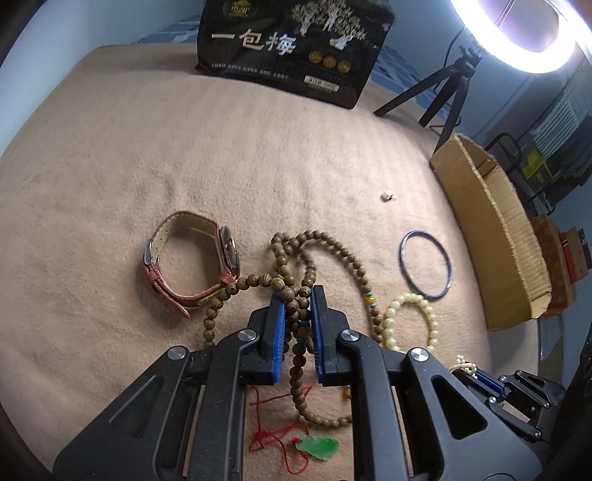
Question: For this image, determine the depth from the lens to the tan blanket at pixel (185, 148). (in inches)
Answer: It's roughly 6.8in from the lens.

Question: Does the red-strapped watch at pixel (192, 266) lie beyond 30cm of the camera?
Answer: no

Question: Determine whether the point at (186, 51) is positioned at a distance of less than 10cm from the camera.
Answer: no

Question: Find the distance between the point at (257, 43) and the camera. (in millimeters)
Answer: I'd estimate 216mm.

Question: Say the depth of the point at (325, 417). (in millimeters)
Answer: The point at (325, 417) sits about 109mm away.

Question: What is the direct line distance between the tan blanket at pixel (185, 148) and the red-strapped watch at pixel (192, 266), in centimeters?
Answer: My estimate is 10.8cm.

